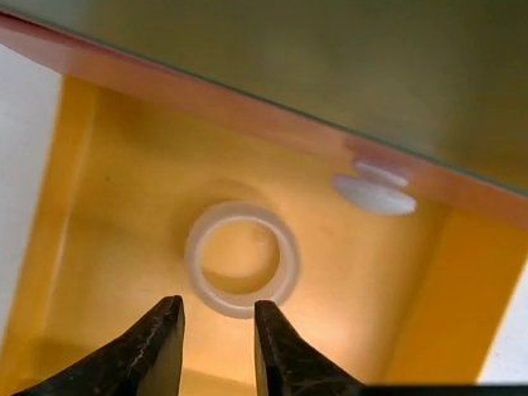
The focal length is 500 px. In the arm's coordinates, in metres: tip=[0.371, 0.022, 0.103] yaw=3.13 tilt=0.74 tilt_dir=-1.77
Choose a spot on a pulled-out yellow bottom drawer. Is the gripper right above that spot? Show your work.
Pulled-out yellow bottom drawer: pixel (82, 208)
Spot straight below the gripper: (196, 257)
Error right in the image ≈ -0.051 m
Error up in the image ≈ 0.024 m
Image right, in the arm's axes = (cos(yaw), sin(yaw)) = (cos(3.13), sin(3.13)) = (-1.000, 0.012)
Image up, in the arm's axes = (-sin(yaw), cos(yaw)) = (-0.012, -1.000)
Move = error right × image right + error up × image up = -0.051 × (-1.000, 0.012) + 0.024 × (-0.012, -1.000) = (0.051, -0.025) m
Goal = tip + move = (0.371, 0.022) + (0.051, -0.025) = (0.422, -0.003) m
Distance to move = √(0.051² + (-0.025)²) = 0.057 m
Lined up (within 0.02 m)? 0.057 ≥ 0.02, so no
